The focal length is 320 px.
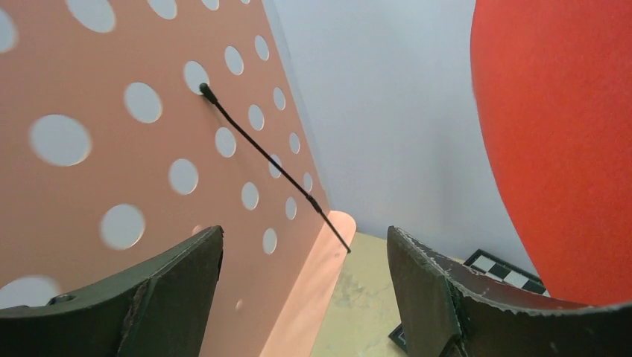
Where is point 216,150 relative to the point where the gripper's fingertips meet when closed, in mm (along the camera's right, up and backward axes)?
(-58, 44, -54)

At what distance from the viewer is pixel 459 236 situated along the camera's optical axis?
786mm

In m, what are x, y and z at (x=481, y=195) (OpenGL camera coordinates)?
(0.350, -0.032, -0.693)

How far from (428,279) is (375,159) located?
0.732 metres

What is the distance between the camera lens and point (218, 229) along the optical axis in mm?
144

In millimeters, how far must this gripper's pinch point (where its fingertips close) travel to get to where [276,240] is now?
118

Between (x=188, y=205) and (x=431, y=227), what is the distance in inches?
29.21

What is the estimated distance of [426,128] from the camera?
26.99 inches

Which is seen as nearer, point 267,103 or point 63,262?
point 63,262

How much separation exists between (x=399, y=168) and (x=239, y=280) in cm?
62.7

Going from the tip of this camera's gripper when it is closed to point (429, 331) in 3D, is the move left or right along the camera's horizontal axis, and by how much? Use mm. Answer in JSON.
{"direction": "right", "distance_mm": 40}

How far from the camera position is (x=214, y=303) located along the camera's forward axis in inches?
7.58

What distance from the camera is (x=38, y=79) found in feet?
0.389

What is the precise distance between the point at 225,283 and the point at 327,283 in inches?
4.17

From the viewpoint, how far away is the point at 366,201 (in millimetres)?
911

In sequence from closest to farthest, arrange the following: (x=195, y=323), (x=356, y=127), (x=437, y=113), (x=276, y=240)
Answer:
(x=195, y=323)
(x=276, y=240)
(x=437, y=113)
(x=356, y=127)

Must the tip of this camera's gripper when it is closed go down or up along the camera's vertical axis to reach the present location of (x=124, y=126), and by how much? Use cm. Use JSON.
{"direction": "up", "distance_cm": 5.0}

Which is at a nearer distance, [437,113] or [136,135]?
[136,135]

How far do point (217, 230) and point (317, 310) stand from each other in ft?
0.493

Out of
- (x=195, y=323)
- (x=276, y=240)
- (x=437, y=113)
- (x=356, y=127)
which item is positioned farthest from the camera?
(x=356, y=127)

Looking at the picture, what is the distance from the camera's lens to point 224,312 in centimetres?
20.0

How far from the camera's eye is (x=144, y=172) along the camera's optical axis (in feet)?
0.509

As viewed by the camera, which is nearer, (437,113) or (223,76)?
(223,76)

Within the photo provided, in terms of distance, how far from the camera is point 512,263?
731mm

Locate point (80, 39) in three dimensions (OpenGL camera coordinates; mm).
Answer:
(-102, 60, -134)

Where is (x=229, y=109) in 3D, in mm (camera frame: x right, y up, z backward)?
(-62, 49, -218)

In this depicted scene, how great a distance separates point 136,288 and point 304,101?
0.805 metres
